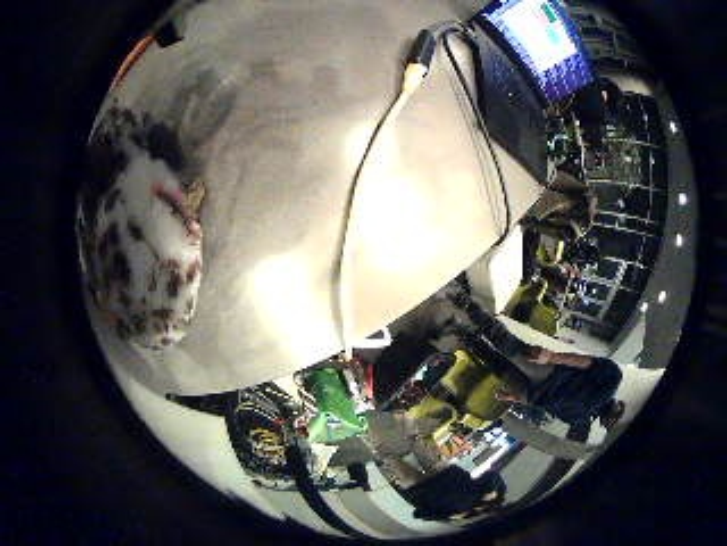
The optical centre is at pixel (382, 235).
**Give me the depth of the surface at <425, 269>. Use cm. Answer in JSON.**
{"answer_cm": 16.5}

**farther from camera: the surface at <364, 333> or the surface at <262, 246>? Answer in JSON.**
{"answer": "surface at <364, 333>"}

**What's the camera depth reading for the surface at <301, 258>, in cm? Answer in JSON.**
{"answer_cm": 10.9}

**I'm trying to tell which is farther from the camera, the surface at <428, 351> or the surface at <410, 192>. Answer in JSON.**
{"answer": "surface at <428, 351>"}

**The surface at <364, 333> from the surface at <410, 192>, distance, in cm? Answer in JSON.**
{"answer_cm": 13.5}

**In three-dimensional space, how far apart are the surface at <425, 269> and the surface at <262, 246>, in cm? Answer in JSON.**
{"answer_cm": 14.3}

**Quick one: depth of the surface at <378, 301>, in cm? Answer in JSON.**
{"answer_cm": 14.4}

